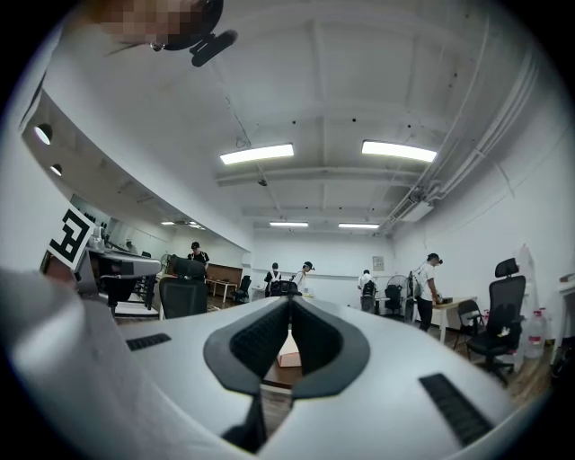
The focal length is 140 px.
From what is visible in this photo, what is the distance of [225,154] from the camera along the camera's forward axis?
1870 mm

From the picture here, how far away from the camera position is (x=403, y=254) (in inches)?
149.91

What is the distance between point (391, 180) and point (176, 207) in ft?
15.24

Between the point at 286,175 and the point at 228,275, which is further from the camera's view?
the point at 228,275

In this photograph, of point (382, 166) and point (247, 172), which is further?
point (247, 172)

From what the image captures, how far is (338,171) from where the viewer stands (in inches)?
108.86

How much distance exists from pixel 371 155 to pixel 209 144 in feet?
11.37

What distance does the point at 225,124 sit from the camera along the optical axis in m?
2.02

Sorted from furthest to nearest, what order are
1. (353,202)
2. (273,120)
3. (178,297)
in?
(353,202)
(273,120)
(178,297)

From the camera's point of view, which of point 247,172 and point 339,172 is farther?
point 247,172

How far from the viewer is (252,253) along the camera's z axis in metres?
5.59

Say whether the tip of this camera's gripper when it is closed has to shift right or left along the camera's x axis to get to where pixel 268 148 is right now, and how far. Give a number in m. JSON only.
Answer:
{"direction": "left", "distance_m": 0.311}

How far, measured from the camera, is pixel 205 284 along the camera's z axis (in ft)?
3.64

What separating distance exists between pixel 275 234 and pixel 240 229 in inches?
60.35

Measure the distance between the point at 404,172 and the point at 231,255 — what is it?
21.320 feet

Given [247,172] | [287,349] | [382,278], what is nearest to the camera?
[287,349]

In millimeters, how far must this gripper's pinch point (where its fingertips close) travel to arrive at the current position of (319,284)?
5143

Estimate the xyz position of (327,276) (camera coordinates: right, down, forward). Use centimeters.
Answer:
(136.8, 168.6, 480.1)

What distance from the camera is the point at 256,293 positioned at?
16.545 ft

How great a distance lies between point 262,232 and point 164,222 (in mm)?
4557

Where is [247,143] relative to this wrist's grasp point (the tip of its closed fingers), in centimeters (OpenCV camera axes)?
(-66.2, -141.7, 174.2)

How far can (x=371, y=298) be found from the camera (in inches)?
119.02

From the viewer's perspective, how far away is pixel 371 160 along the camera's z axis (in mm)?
2478

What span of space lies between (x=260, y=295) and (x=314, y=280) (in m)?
2.21

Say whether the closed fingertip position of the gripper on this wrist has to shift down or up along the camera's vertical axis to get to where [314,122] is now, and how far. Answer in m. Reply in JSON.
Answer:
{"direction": "up", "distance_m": 1.953}

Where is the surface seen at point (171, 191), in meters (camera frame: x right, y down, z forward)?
(-2.385, -0.781, 2.142)

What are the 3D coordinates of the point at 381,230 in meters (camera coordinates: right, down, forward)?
(3.279, -0.014, 4.376)
